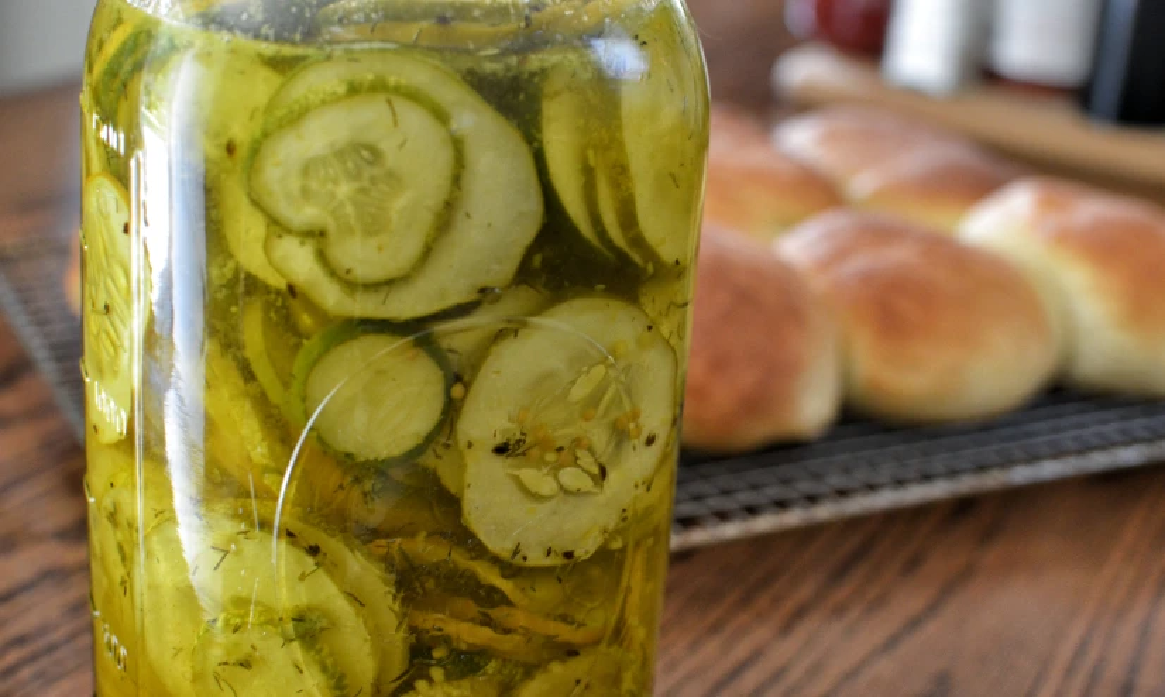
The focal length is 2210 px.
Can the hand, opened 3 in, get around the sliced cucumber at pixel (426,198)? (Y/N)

Y

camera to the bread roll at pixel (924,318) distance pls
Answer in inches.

23.8

